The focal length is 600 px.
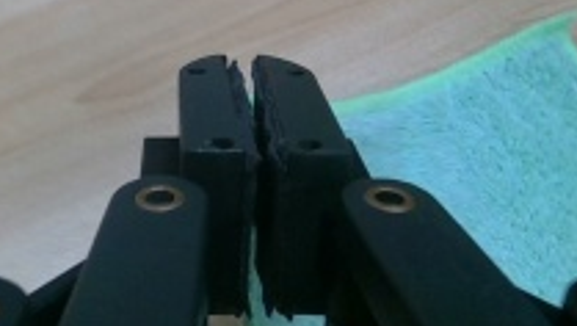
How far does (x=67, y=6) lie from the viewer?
0.231m

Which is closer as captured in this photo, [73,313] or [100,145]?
[73,313]

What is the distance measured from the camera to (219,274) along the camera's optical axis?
88 mm

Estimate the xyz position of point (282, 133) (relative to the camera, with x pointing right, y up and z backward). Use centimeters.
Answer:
(-0.1, 0.4, -8.9)

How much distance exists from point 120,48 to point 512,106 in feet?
0.533

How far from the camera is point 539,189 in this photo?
24.7cm

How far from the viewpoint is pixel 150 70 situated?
22.7 cm

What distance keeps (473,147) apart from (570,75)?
0.215 feet

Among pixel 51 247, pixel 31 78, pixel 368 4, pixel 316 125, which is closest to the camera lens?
pixel 316 125

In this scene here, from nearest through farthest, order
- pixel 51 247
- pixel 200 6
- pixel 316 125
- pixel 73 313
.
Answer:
pixel 73 313, pixel 316 125, pixel 51 247, pixel 200 6

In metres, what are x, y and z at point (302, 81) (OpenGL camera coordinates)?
(0.002, 0.014, -0.106)

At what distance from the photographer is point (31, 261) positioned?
187 mm

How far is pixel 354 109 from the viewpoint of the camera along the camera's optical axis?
24.3 centimetres

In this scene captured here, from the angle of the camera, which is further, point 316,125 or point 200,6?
point 200,6

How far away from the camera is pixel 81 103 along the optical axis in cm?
21.4

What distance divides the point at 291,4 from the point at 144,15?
6.4 centimetres

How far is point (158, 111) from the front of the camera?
8.69 inches

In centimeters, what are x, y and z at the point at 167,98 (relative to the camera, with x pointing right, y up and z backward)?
(-4.7, 2.5, -22.4)

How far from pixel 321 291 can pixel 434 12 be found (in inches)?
8.38

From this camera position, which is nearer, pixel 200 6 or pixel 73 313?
pixel 73 313

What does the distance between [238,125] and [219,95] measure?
0.011 meters

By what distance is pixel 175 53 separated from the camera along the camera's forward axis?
233mm
